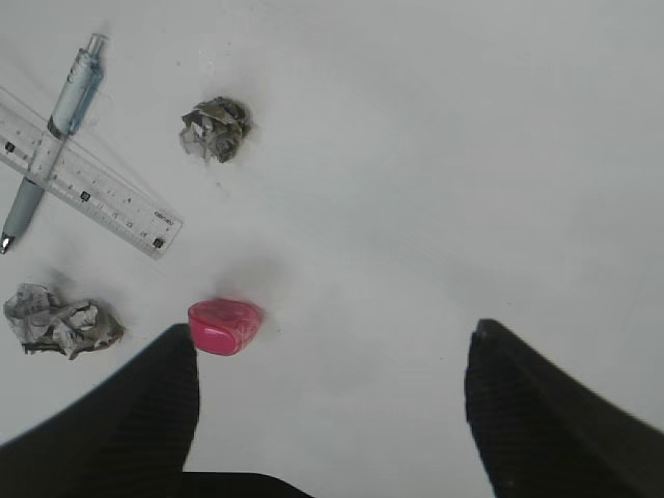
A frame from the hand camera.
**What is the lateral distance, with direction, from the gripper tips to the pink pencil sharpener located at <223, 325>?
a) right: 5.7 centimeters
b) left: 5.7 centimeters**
b

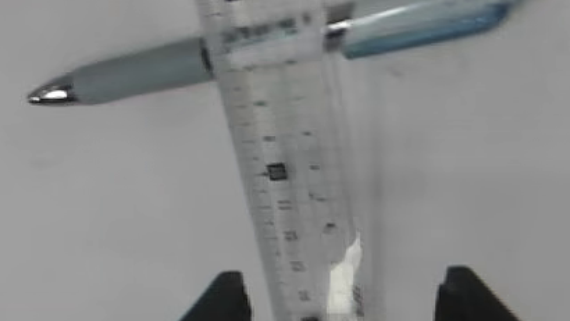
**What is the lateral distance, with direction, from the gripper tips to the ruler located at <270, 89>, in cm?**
left: 1.7 centimeters

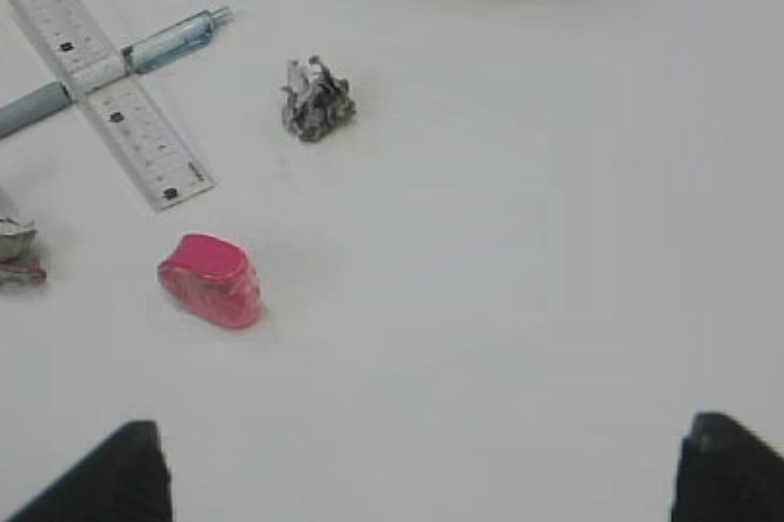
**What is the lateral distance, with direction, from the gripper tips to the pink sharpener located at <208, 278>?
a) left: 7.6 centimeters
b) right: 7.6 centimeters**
a

